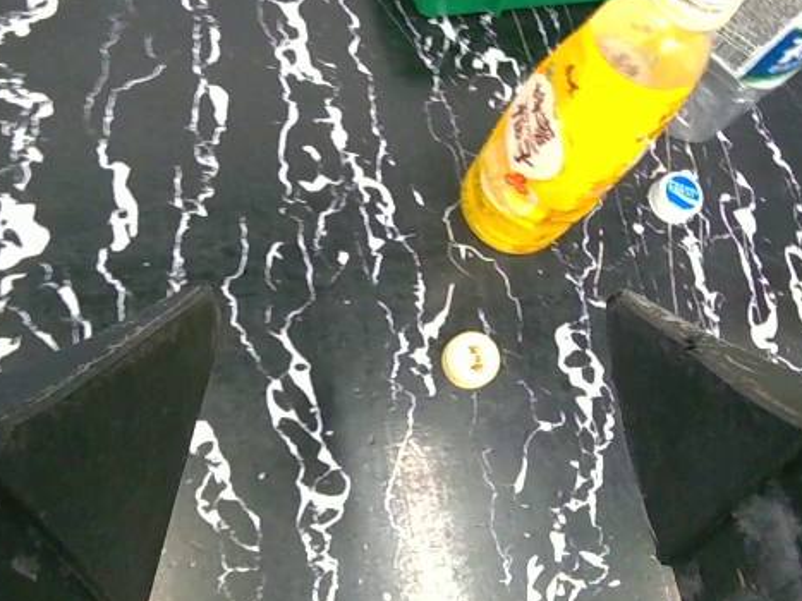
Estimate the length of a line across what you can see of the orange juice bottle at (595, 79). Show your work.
Physical size ≈ 5.4 cm
Edges: (558, 47), (658, 134)
Size in the image = sqrt((658 - 558)^2 + (134 - 47)^2) = 133 px
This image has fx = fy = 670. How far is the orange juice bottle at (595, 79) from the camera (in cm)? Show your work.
Depth = focal length * physical size / size in the image = 670 * 5.4 / 133 = 27.2 cm
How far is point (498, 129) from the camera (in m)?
0.34
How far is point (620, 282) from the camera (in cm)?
41.2
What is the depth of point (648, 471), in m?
0.12
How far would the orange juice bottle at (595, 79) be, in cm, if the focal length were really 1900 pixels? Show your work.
Depth = focal length * physical size / size in the image = 1900 * 5.4 / 133 = 77.1 cm
